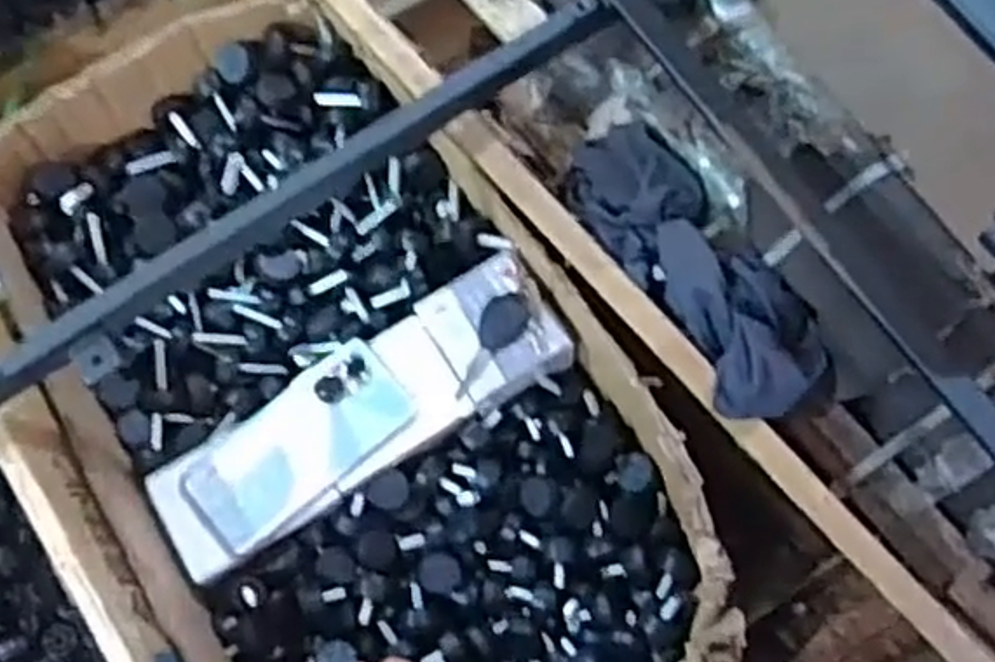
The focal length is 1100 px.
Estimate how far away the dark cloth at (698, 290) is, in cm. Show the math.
Edges: (602, 135), (801, 410)
True span ≈ 21.8 cm
Span in pixels = √((801 − 602)² + (410 − 135)²) = 339 px
Distance from the camera = focal length × true span / span in pixels = 1100 × 21.8 / 339 = 70.7 cm
